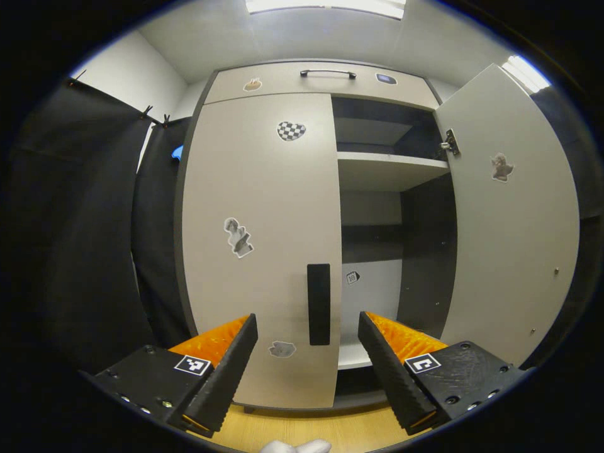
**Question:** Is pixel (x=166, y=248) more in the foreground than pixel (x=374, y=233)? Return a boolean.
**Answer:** False

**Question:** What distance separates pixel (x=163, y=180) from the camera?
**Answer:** 627 mm.

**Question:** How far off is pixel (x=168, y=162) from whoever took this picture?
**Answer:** 633 mm.

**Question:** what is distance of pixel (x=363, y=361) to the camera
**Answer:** 261 mm.

